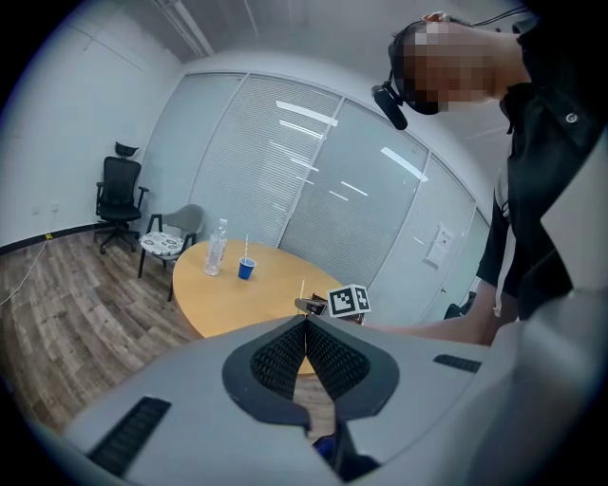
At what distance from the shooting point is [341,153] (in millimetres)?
1190

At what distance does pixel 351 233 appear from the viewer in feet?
4.437

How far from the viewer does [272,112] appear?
109.9 cm

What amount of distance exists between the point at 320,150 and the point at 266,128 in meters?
0.576

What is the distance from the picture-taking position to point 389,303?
1.538 meters

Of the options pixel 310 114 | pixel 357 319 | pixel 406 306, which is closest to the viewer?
pixel 357 319

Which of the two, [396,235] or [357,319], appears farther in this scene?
[396,235]

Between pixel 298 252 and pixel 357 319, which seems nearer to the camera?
pixel 357 319

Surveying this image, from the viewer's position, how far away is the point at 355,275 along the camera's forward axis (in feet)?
4.746

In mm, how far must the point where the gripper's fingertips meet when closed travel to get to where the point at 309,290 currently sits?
674

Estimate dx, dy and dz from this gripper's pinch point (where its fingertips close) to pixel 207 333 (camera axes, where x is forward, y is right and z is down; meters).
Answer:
(0.180, -0.257, 0.177)

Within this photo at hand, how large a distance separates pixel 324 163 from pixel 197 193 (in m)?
1.339

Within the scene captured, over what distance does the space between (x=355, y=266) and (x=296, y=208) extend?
0.833 meters

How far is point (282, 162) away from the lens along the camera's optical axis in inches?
47.85

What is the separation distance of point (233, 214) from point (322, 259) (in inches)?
39.16

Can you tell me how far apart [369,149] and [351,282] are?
1.371 metres

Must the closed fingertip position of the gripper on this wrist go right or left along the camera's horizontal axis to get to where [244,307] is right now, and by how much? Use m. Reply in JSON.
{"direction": "left", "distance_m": 0.215}

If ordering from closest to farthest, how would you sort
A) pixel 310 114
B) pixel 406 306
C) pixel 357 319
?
pixel 357 319, pixel 310 114, pixel 406 306

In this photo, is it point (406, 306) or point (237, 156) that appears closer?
point (237, 156)

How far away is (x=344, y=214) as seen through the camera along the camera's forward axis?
1.312 meters

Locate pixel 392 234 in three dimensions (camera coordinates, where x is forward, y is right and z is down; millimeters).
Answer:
(1353, 918, -97)

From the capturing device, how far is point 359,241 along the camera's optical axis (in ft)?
4.489

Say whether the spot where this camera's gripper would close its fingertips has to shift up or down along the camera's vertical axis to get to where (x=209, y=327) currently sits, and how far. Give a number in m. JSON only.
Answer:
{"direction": "down", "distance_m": 0.172}

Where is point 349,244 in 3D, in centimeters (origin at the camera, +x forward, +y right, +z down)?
(137.5, 43.8, 0.2)

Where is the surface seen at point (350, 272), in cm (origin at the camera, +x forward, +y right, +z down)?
(143.9, 47.3, 30.1)

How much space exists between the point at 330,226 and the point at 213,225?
119.4cm

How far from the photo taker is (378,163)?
1.203 meters
